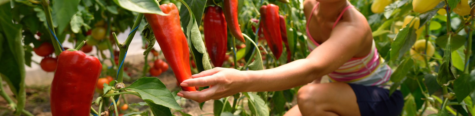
dist the large green leaf at 154,92 to the large red bell pepper at 172,41 (cm) = 11.1
est. distance the spot at pixel 162,24 to the spot at pixel 163,32 (cm) = 1.6
lens-to-large green leaf at 154,92 distance (cm) = 77.0
the large red bell pepper at 172,41 depth value (cm) = 76.4
closer to camera (the spot at pixel 225,3 vs the spot at pixel 163,32) = spot at pixel 163,32
the spot at pixel 162,24 camera range (cm) = 74.8
depth of the spot at pixel 471,82 (cm) = 101.3
the spot at pixel 225,3 to the spot at pixel 471,82 dist (cm) = 69.9
